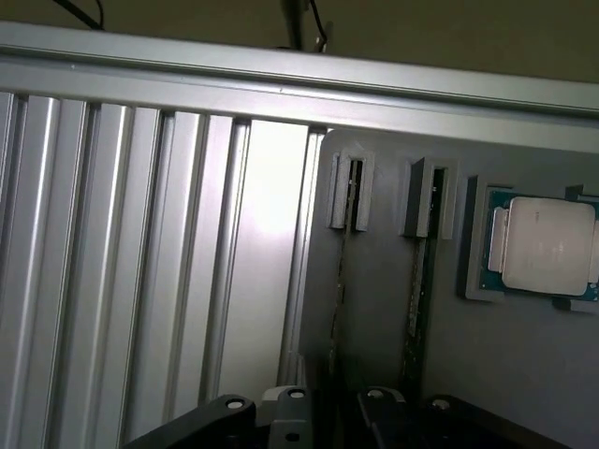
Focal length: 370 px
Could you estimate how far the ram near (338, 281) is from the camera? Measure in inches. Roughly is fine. 7
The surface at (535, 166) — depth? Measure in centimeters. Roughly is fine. 18
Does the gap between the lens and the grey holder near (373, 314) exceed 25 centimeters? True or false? false
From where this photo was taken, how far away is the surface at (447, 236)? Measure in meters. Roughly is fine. 0.16
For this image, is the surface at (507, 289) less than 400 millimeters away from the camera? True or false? true
